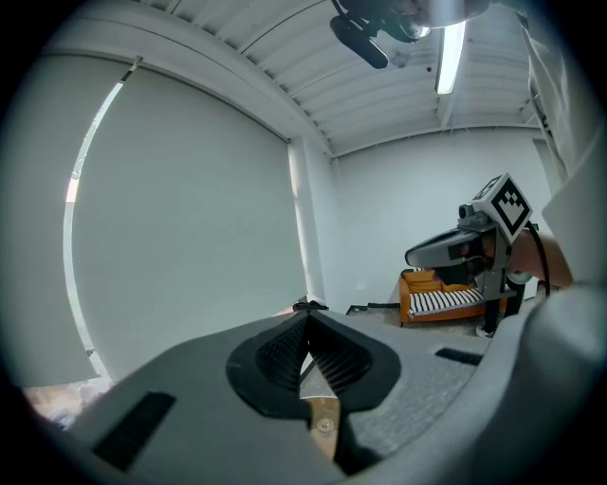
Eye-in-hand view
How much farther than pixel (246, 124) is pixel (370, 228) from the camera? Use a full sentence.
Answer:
Along the optical axis, pixel (370, 228) is offset behind pixel (246, 124) by 1.1 m.
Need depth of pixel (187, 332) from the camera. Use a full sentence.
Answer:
The camera's distance to pixel (187, 332) comes out to 0.6 m.
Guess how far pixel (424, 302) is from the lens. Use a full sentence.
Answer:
Along the camera's viewing axis, pixel (424, 302) is 1.4 m out.
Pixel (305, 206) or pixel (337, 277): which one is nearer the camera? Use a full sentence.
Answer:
Checking pixel (305, 206) against pixel (337, 277), the one with less depth is pixel (305, 206).
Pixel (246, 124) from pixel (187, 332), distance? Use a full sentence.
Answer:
The distance separating pixel (246, 124) and pixel (187, 332) is roughly 1.7 m.
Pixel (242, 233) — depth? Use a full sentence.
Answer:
From the lens, pixel (242, 233) is about 1.0 m away.
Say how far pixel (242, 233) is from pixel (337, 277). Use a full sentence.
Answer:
Measured point to point, pixel (242, 233) and pixel (337, 277) are 1.4 m apart.
